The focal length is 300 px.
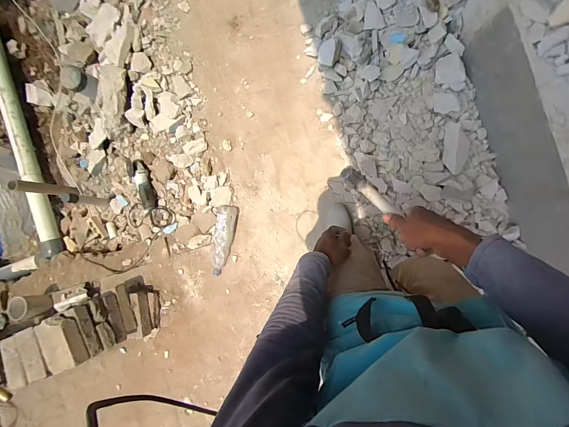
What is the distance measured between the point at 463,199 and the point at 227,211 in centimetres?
102.1

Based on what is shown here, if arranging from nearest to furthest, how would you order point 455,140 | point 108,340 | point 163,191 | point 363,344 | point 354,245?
point 363,344 < point 354,245 < point 455,140 < point 108,340 < point 163,191

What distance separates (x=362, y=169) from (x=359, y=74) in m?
0.441

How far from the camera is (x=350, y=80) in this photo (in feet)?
4.640

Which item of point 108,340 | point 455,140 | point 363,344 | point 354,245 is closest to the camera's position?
point 363,344

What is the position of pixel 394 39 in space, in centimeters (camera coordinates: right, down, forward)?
(45.9, -72.7, 127.4)

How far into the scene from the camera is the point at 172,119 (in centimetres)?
159.2

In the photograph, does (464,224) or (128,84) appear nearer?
(464,224)

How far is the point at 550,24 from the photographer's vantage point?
0.831 meters

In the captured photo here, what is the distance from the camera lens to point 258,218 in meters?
1.533

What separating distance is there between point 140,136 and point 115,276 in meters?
0.814

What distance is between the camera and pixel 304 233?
4.866 ft

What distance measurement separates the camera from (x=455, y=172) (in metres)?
1.181

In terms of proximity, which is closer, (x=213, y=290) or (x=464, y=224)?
(x=464, y=224)

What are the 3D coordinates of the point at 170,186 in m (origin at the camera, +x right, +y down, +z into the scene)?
(-0.610, -0.144, 1.630)

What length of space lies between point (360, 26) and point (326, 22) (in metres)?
0.218

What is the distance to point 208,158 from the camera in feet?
5.125

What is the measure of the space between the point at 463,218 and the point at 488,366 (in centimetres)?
108.5

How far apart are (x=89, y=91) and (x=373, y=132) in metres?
1.664

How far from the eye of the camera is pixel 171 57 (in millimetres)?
1674

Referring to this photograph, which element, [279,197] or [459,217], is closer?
[459,217]

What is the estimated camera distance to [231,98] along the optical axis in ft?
5.224

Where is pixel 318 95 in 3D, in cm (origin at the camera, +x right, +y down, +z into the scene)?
(16.4, -57.2, 148.0)
